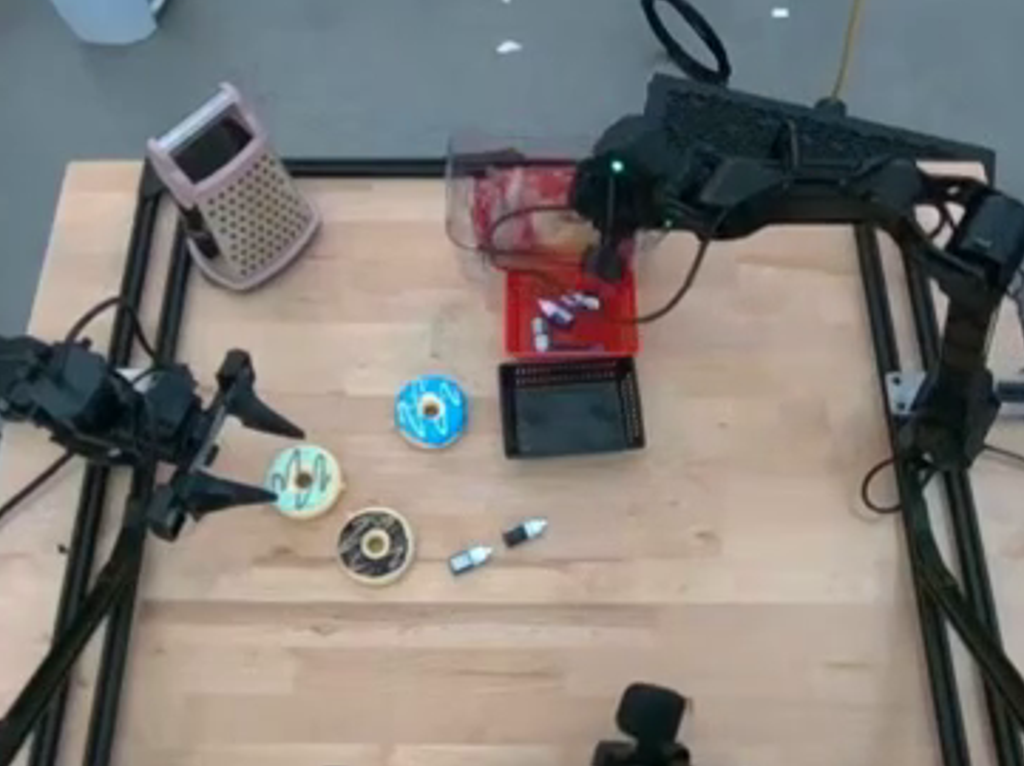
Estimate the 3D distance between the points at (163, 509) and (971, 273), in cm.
68.9
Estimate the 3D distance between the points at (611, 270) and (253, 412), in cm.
42.4
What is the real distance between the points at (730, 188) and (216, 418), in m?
0.533
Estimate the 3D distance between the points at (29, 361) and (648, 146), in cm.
59.3
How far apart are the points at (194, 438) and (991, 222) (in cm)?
70.3
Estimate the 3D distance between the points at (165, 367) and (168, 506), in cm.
12.0
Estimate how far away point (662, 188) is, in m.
0.909
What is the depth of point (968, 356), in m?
0.823
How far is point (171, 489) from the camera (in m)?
0.781
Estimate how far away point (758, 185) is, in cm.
84.8
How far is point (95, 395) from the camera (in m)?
0.766
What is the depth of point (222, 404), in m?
0.858
